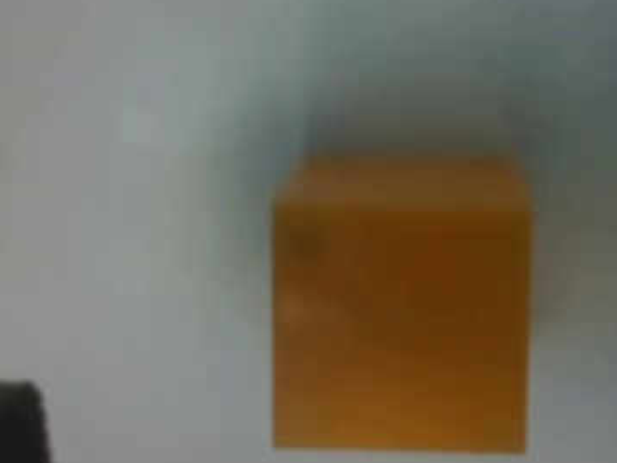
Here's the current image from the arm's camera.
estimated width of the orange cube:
3.8 centimeters
